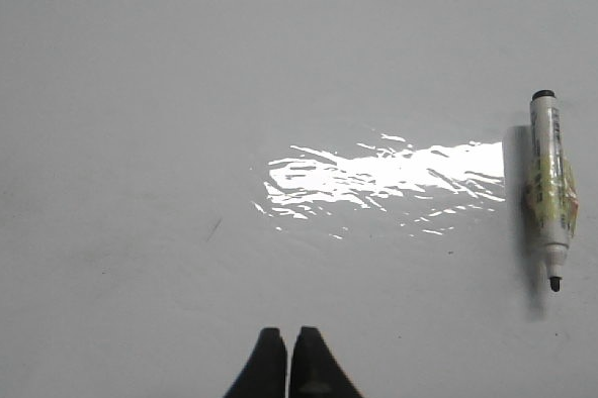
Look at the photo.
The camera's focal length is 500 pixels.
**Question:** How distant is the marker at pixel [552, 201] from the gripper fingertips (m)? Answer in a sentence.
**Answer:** The marker at pixel [552, 201] is located 0.226 m from the end effector's fingertips.

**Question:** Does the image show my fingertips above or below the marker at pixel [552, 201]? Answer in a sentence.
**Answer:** The fingertips appear below the marker at pixel [552, 201] in the image.

